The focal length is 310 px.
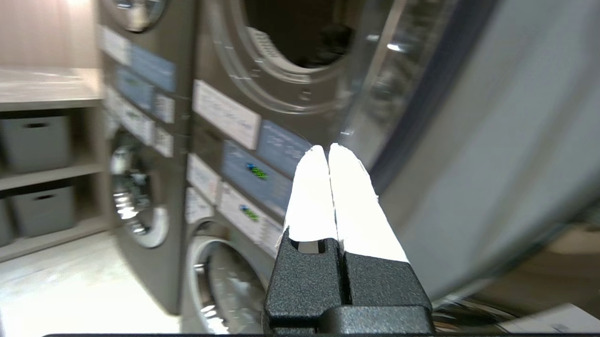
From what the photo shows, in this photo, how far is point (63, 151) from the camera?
5.226ft

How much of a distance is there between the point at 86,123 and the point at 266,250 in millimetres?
1376

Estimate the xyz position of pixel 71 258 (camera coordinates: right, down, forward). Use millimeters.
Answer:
(-1218, 479, 1665)

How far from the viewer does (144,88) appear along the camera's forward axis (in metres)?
1.090

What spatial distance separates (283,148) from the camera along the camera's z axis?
0.705m

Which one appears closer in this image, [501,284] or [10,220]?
[501,284]

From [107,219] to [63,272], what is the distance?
0.343 m

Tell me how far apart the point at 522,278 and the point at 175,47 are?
993 millimetres

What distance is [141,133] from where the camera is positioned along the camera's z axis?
3.918 feet

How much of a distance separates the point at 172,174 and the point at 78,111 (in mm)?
851

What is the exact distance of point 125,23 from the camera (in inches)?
42.14

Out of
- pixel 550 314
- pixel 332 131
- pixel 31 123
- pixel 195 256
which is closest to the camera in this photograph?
pixel 550 314

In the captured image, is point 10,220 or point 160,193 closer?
point 160,193

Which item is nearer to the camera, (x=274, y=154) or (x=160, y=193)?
(x=274, y=154)

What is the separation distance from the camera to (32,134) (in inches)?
57.68

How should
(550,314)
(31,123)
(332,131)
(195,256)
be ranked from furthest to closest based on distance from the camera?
1. (31,123)
2. (195,256)
3. (332,131)
4. (550,314)

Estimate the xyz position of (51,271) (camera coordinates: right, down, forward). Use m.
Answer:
(-1.254, 0.520, 1.577)

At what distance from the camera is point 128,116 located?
1.230 meters

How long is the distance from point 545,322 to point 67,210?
82.14 inches

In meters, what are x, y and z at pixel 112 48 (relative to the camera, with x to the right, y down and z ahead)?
(-0.714, -0.457, 1.185)

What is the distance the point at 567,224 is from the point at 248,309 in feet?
2.911

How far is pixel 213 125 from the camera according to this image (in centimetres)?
86.5

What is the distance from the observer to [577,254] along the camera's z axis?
1.234 ft
